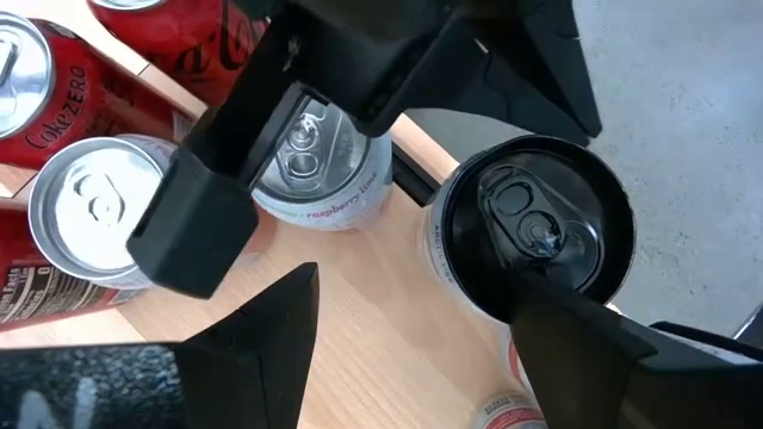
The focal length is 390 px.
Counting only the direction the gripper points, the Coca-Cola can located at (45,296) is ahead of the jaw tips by 55 millimetres.
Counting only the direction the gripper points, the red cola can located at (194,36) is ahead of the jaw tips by 89 millimetres.
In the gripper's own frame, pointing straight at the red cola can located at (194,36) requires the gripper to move up.
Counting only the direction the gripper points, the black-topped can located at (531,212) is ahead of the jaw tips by 10 millimetres.
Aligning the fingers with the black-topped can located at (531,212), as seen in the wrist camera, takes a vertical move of 18 millimetres up.
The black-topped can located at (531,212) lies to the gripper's right.
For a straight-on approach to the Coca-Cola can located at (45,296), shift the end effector 168 millimetres left and 40 millimetres down.
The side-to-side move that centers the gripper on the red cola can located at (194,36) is 96 millimetres left.
